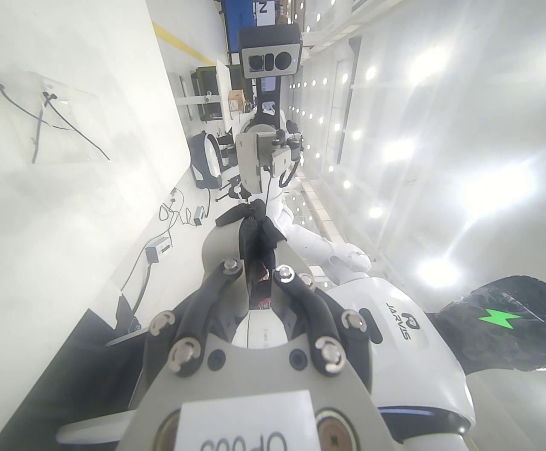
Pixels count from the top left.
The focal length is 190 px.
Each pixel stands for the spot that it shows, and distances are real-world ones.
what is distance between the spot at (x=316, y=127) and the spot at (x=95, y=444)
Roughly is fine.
7.4 metres
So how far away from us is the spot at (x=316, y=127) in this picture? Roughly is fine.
6.4 metres
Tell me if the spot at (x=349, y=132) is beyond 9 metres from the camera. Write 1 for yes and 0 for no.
0
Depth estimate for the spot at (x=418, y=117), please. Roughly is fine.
3.7 metres
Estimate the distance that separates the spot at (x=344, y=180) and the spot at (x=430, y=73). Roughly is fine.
2.8 metres
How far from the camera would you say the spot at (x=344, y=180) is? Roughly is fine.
5.8 metres
